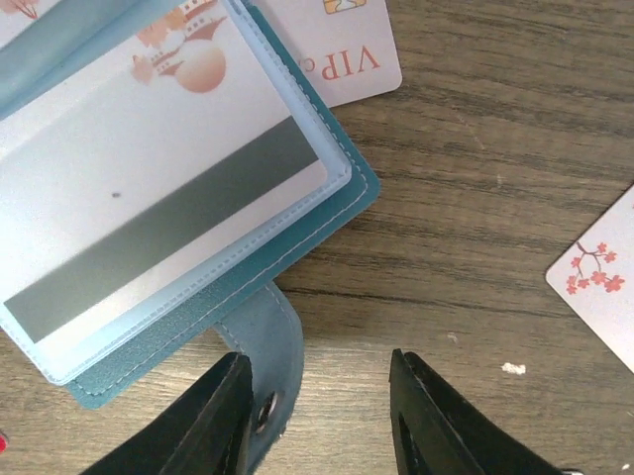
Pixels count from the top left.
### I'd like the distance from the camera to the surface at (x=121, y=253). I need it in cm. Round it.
The distance between the lens and the surface at (x=121, y=253) is 9 centimetres.

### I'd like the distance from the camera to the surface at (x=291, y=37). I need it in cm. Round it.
The distance between the lens and the surface at (x=291, y=37) is 10 centimetres.

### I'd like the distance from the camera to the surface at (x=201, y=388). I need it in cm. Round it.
The distance between the lens and the surface at (x=201, y=388) is 7 centimetres.

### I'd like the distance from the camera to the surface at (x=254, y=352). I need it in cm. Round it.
The distance between the lens and the surface at (x=254, y=352) is 10 centimetres.

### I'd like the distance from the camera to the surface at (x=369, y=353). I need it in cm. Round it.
The distance between the lens and the surface at (x=369, y=353) is 12 centimetres.

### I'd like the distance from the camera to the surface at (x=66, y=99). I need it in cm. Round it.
The distance between the lens and the surface at (x=66, y=99) is 9 centimetres.

